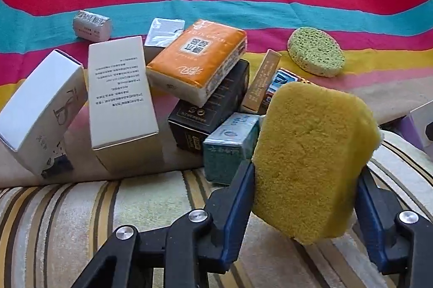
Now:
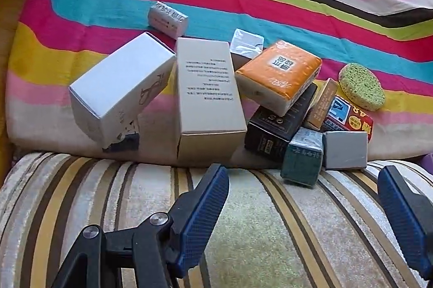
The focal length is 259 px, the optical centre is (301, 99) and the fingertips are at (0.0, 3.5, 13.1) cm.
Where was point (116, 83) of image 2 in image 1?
[29, 111]
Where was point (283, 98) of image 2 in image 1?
[193, 87]
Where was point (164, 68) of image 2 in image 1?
[72, 82]
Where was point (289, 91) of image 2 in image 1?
[200, 78]
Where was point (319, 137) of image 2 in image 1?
[251, 123]
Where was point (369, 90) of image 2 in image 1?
[324, 54]
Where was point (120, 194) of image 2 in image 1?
[49, 222]
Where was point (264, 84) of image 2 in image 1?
[173, 75]
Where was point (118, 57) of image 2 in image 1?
[29, 83]
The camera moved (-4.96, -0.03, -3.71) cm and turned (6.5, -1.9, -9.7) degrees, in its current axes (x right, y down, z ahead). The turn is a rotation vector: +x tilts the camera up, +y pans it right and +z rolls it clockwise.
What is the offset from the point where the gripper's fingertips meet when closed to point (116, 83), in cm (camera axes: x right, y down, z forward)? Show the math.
In image 1: (29, 111)
Lens distortion: too large to triangulate
Estimated depth: about 13.2 cm
Right of the camera: about -11.6 cm
Down from the camera: about -1.0 cm
From the fingertips = (right, down, depth) - fingertips = (-11.6, -1.0, 13.2) - (0.0, 3.5, 13.1) = (-11.6, -4.5, 0.1) cm
Between the fingers? no
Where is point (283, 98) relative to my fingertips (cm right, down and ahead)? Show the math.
In image 1: (193, 87)
Lens distortion: small
Corrected for the turn = (193, 87) rotated by (-6.5, 1.9, 9.7) degrees = (204, 99)
Parallax in x = 204 - 283 = -79 px
Pixels from centre = 204 - 301 = -97 px
Depth = (focal length * move right - pixels from centre * move ahead) / parallax = (259 * (-4.96) - (-97) * (-3.71)) / (-79) = (-1284.64 - 359.87) / (-79) = -1644.51 / (-79) = 20.8 cm
Right of the camera = (x - centre x) * depth / focal length = (283 - 301) * 20.8 / 259 = -1.4 cm
Down from the camera = (y - centre y) * depth / focal length = (98 - 99) * 20.8 / 259 = -0.1 cm
From the fingertips = (right, down, depth) - fingertips = (-1.4, -0.1, 20.8) - (0.0, 3.5, 13.1) = (-1.4, -3.6, 7.7) cm
Between the fingers? no
